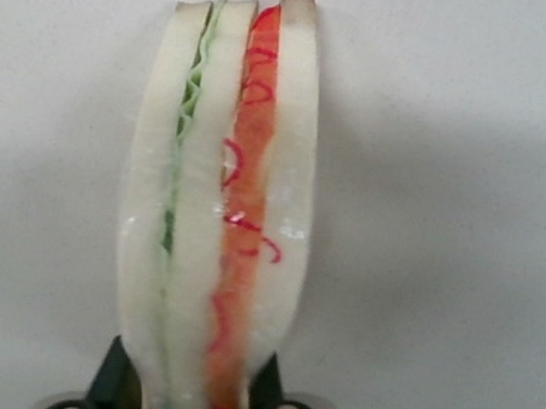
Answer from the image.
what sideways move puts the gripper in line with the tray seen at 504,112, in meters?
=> It comes to 0.102 m to the right.
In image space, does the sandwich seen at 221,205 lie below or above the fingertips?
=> In the photo, the sandwich seen at 221,205 is above the fingertips.
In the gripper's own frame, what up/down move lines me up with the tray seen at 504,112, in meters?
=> You'd move 0.069 m up.
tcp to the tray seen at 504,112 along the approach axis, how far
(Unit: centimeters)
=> 4.2 cm forward.
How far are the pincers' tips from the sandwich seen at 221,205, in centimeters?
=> That's about 5.8 cm.
